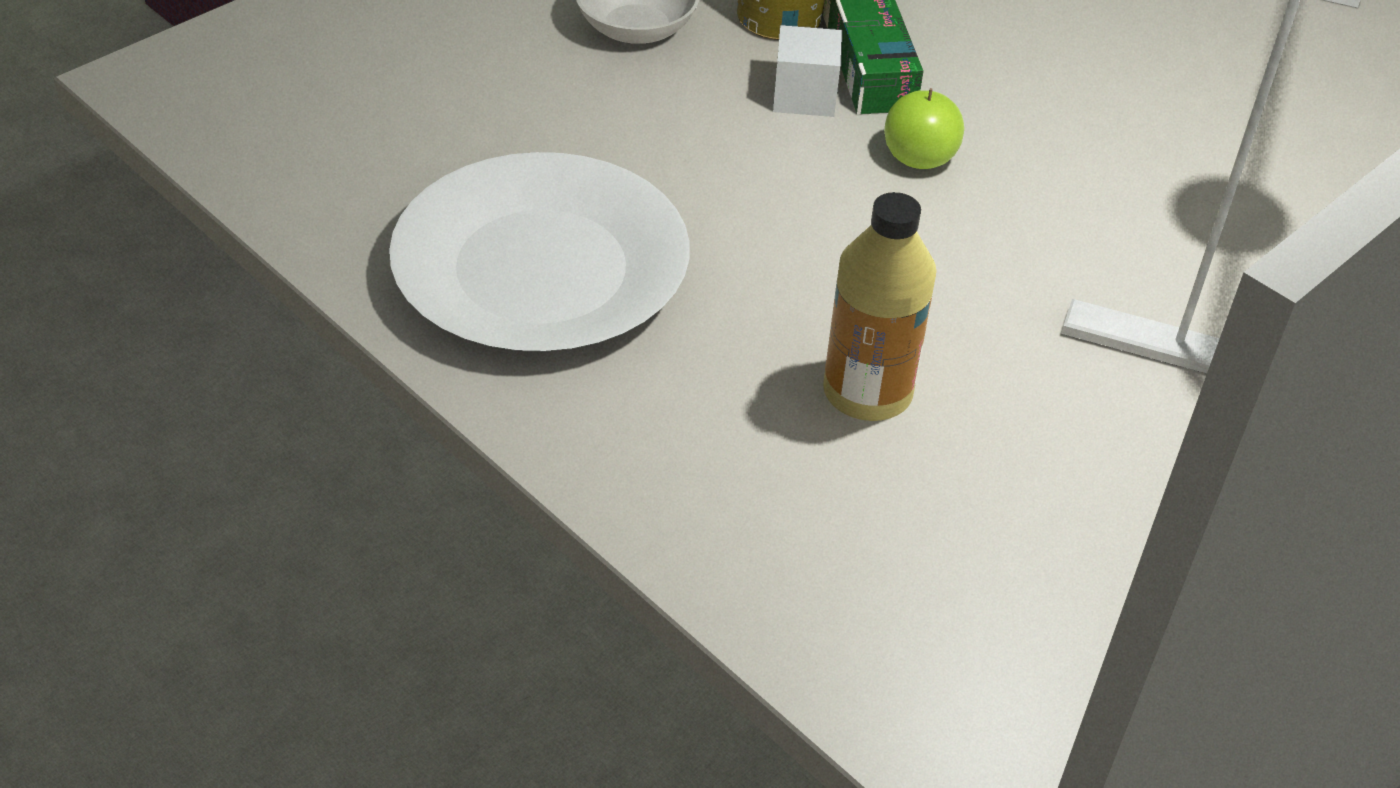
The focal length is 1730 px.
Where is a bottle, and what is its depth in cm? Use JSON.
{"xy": [880, 313], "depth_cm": 109.5}
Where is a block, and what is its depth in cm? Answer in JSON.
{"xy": [807, 71], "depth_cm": 136.9}
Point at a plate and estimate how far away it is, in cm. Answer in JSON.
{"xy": [539, 251], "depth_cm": 126.5}
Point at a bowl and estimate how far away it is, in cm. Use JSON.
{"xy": [637, 18], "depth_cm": 147.7}
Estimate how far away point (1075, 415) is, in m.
1.177
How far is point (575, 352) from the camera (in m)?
1.200
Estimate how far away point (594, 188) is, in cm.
130.3
